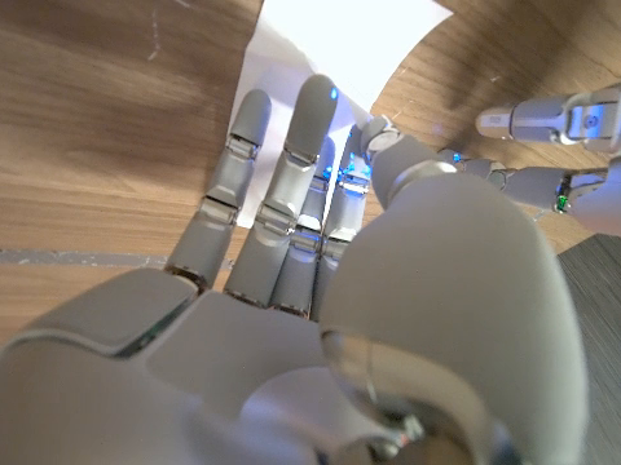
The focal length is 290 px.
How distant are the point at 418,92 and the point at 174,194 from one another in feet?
0.55

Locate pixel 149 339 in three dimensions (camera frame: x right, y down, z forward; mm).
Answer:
(-33, 21, 59)

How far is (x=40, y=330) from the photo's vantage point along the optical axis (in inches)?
2.08

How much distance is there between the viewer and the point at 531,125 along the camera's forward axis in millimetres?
170

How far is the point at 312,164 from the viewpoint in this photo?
123mm

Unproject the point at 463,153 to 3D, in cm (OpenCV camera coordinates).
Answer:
(12.5, -5.9, 23.4)

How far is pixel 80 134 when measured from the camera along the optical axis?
0.491 ft

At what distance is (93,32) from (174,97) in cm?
3.5

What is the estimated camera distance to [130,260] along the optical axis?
0.778 feet

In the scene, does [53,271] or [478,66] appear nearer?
[478,66]

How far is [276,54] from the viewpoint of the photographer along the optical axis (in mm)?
142

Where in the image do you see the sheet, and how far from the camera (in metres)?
[339, 52], 0.148 metres

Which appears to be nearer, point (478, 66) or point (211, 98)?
point (211, 98)

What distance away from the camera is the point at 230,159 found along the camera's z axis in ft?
0.39

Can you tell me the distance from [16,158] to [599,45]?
0.35 m

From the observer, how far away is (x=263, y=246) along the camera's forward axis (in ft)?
0.37

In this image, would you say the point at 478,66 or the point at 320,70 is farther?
the point at 478,66

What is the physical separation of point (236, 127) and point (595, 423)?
2.00 meters
